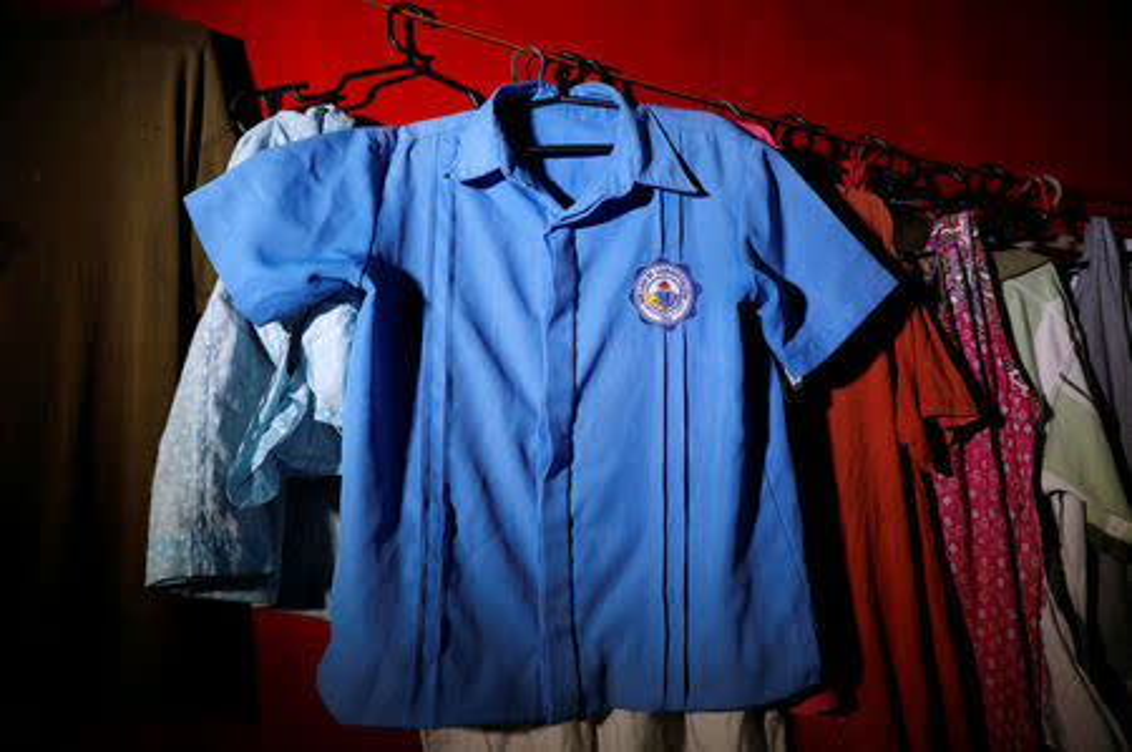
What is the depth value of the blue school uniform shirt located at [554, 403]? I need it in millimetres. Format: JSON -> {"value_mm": 555}
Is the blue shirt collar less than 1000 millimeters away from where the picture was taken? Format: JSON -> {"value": true}
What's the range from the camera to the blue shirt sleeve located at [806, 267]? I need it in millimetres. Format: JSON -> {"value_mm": 602}
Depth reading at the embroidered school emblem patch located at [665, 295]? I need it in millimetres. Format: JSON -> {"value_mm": 583}
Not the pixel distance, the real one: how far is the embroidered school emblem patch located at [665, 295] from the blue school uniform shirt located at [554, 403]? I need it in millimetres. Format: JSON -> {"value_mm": 161}
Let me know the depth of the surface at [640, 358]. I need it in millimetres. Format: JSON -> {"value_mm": 582}
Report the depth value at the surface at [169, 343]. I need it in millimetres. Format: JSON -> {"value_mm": 651}
